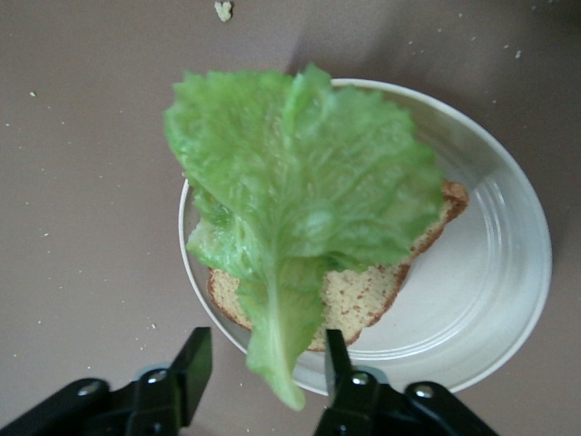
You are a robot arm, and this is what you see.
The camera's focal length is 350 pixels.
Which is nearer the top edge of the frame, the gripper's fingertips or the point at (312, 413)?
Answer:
the gripper's fingertips
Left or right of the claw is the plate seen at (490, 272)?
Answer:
right
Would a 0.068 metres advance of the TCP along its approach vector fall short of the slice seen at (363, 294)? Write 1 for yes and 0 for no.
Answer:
0
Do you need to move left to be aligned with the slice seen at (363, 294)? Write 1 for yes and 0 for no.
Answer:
0
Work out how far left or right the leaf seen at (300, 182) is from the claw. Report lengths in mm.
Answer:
right 14 millimetres
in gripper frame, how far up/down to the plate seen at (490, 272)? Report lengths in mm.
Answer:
up 30 millimetres
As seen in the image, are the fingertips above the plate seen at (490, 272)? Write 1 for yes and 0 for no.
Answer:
0
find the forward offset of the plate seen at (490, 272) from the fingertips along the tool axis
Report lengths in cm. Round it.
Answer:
~2 centimetres
